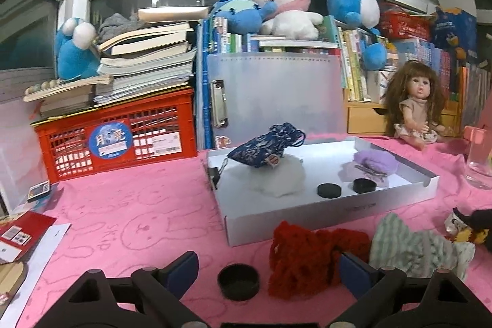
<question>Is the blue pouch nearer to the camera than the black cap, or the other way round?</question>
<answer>the black cap</answer>
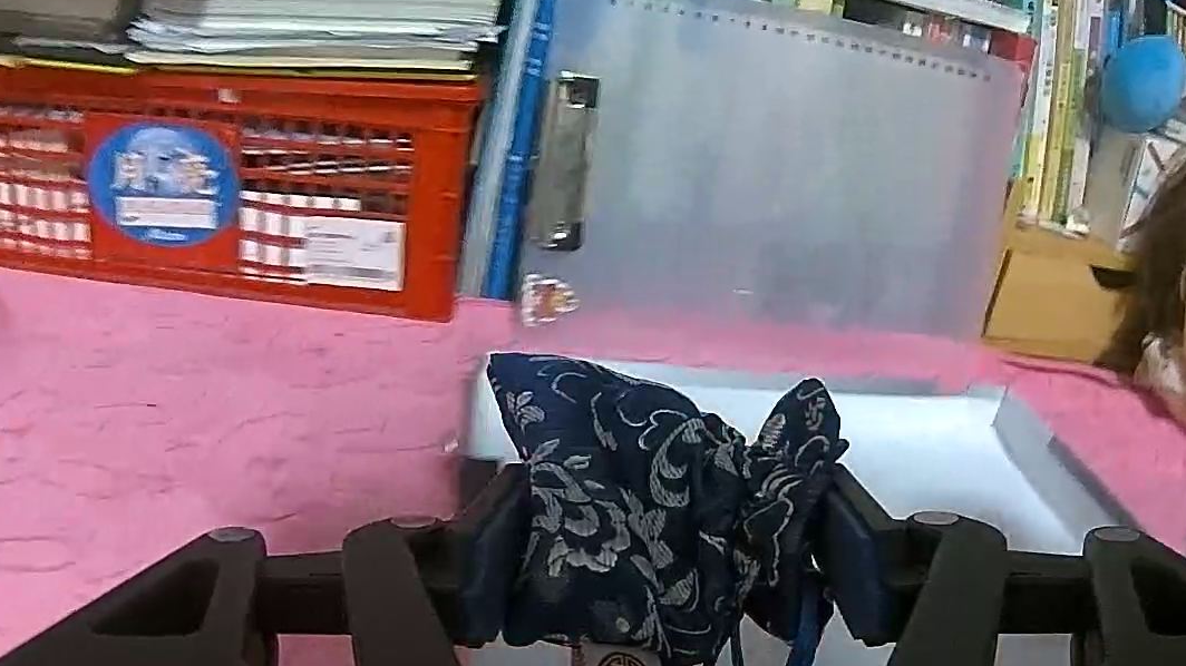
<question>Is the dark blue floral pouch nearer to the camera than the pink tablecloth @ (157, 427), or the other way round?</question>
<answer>the dark blue floral pouch</answer>
